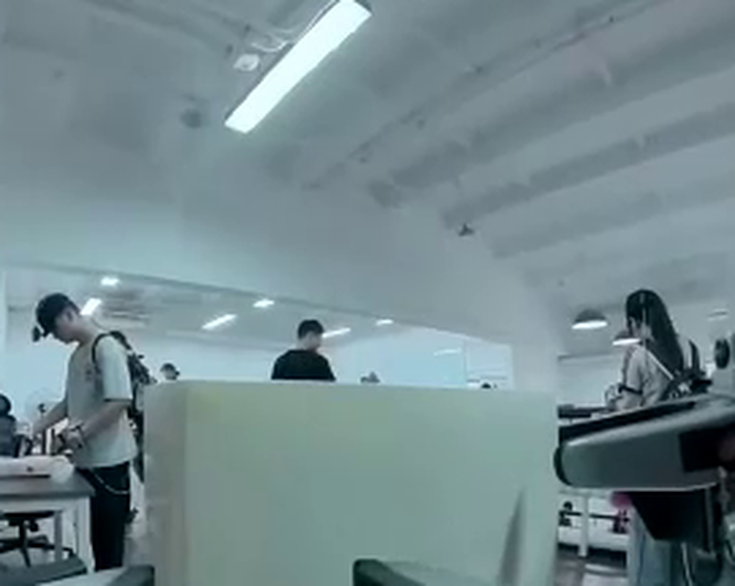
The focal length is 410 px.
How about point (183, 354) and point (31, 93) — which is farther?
point (183, 354)

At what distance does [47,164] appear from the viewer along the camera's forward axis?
2.525 meters

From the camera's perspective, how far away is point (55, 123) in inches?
96.08

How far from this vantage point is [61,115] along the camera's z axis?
2387 mm

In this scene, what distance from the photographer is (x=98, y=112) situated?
102.89 inches

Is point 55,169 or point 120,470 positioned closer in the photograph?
point 120,470

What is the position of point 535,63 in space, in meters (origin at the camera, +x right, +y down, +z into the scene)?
(1.292, -1.709, 3.015)

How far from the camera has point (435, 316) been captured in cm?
584.8

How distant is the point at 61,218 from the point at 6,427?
162.0cm

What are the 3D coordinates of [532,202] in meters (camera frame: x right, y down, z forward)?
(2.074, -1.155, 5.294)

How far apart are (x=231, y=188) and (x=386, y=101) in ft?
5.153

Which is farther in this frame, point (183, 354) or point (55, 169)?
point (183, 354)

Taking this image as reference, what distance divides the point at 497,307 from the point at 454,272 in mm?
1275

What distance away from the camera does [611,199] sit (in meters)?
5.210

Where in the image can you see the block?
(318, 579)

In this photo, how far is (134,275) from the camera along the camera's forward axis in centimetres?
294.3

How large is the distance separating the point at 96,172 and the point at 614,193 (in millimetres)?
5630

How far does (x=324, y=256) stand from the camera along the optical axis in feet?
14.645
